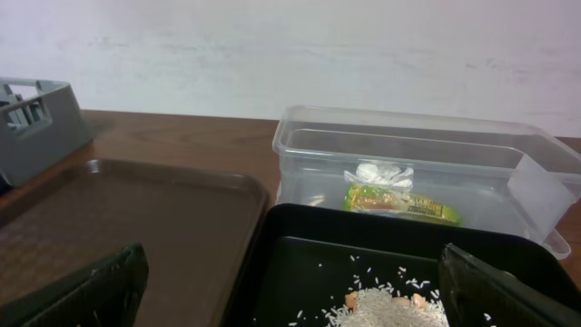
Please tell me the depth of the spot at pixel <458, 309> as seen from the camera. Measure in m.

approx. 0.083m

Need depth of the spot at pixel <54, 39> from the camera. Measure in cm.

approx. 60.0cm

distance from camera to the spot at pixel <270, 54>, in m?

approx. 0.569m

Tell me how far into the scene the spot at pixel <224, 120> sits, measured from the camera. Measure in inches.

approx. 24.9in

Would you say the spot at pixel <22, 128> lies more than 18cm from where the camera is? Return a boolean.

true

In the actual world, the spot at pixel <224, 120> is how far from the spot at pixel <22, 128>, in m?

approx. 0.329m

